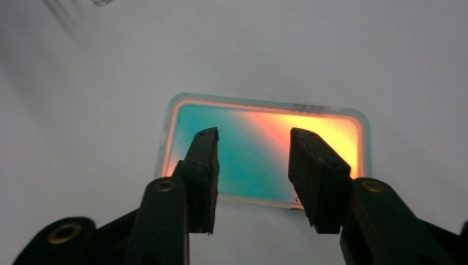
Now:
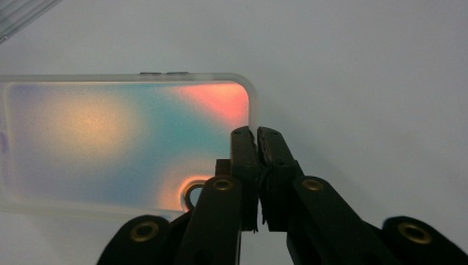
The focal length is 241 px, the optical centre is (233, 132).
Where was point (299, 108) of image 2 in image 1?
[410, 89]
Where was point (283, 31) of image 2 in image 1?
[392, 10]
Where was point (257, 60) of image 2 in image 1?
[364, 37]
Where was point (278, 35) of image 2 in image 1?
[387, 14]
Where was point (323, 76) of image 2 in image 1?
[438, 59]
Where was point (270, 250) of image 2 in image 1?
hidden
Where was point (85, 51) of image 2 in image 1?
[186, 16]
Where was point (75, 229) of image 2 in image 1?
hidden
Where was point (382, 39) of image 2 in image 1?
out of view
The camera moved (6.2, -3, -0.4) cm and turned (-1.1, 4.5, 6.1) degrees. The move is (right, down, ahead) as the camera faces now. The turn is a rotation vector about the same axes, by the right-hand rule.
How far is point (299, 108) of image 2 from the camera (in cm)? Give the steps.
Match in image 1: (410, 89)
Lens distortion: small
Without the rotation = (410, 89) rotated by (1.1, -4.5, -6.1) degrees = (378, 70)
Disparity in x = 378 − 299 = 79 px
Pixels from centre = 378 − 233 = 145 px
Depth = (focal length × move right − pixels from centre × move ahead) / disparity = (241 × 6.2 − 145 × (-0.4)) / 79 = (1494.2 − (-58)) / 79 = 1552.2 / 79 = 19.6 cm
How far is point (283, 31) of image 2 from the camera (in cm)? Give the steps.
Match in image 1: (392, 10)
Lens distortion: small
Without the rotation = (392, 10) rotated by (1.1, -4.5, -6.1) degrees = (354, -5)
Disparity in x = 354 − 283 = 71 px
Pixels from centre = 354 − 233 = 121 px
Depth = (focal length × move right − pixels from centre × move ahead) / disparity = (241 × 6.2 − 121 × (-0.4)) / 71 = (1494.2 − (-48.4)) / 71 = 1542.6 / 71 = 21.7 cm
